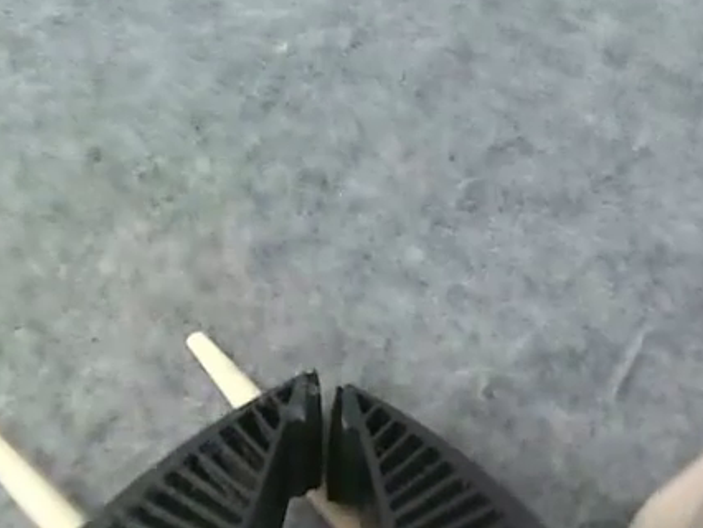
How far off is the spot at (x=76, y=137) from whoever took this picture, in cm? Looks like 17.0 cm.
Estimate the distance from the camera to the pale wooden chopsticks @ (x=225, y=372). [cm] Around 13.9 cm.
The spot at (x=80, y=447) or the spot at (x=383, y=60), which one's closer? The spot at (x=80, y=447), by the look of it.
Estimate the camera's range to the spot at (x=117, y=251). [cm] 15.5 cm.
